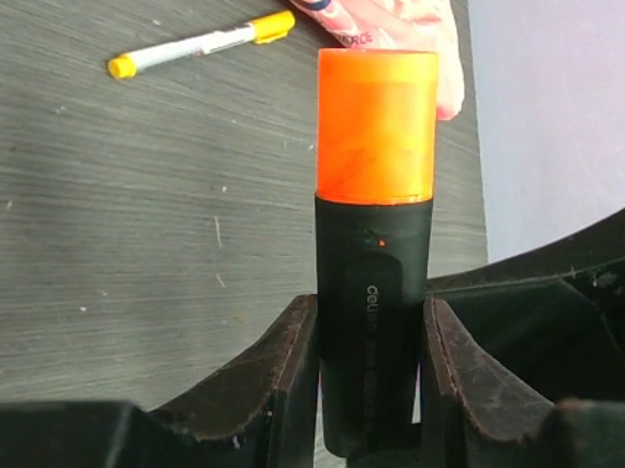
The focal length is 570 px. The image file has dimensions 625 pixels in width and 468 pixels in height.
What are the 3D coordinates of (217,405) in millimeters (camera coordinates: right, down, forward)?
(-13, 24, 81)

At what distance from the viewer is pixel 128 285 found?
0.892 ft

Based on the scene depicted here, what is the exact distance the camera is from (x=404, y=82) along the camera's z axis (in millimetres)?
117

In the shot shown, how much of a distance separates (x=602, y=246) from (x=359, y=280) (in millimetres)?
89

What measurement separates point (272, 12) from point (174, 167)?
0.456ft

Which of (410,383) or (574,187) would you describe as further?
(574,187)

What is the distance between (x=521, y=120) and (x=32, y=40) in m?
0.530

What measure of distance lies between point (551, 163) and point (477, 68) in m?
0.150

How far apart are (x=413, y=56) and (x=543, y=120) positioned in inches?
22.49

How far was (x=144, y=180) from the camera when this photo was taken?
28.5 cm

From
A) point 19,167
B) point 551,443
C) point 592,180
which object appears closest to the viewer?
point 551,443

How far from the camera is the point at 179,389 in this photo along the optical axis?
0.935 ft

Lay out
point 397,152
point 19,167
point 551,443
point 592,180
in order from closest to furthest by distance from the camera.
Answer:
point 551,443
point 397,152
point 19,167
point 592,180

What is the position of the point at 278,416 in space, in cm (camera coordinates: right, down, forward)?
(-0.4, 2.5, 7.7)

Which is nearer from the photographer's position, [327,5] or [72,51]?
[72,51]

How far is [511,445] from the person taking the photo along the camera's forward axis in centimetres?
4.2

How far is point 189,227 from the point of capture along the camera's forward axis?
303mm

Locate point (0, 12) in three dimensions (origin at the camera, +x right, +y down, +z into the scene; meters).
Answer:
(-0.124, -0.089, 0.244)

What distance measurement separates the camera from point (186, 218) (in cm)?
30.2

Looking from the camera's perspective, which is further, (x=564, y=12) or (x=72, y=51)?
(x=564, y=12)

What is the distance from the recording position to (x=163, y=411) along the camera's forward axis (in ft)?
0.260

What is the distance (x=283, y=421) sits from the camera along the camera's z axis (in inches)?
3.06

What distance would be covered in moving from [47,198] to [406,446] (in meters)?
0.185
